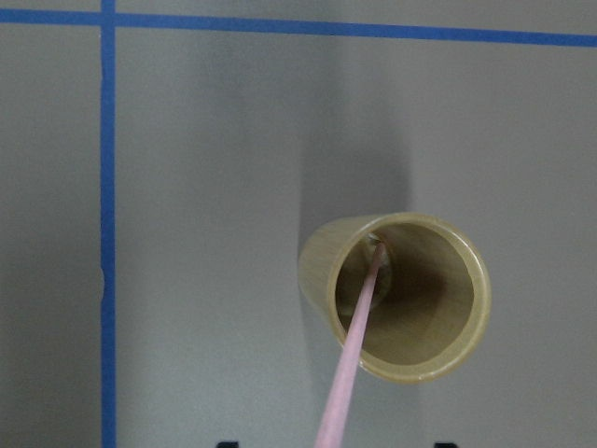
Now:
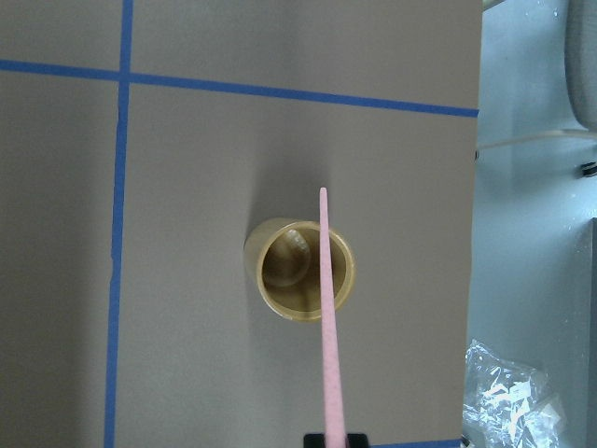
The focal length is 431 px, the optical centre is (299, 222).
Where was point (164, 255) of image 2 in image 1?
[174, 262]
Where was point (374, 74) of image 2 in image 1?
out of view
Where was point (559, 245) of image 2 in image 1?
out of view
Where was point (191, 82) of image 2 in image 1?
[199, 21]
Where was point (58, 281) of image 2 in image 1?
[30, 304]
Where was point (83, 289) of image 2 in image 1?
[65, 315]
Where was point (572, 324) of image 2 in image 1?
out of view
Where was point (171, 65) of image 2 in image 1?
[170, 0]
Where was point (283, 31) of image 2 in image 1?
out of view
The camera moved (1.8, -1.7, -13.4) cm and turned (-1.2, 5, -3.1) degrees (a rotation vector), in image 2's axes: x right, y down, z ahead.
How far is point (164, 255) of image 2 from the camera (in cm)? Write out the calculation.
In image 1: (174, 262)
Lens distortion: small
With the camera's turn undone = (174, 262) rotated by (1.2, -5, 3.1) degrees = (130, 246)
Shift in x = 130 - 164 = -34 px
Pixels from centre = 130 - 299 = -169 px
Depth = (focal length * move right - pixels from centre * move ahead) / shift = (431 * 1.8 - (-169) * (-13.4)) / (-34) = (775.8 - 2264.6) / (-34) = -1488.8 / (-34) = 43.8 cm
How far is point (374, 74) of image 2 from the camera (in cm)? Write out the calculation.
In image 1: out of view, so can't triangulate
Depth: about 48.6 cm
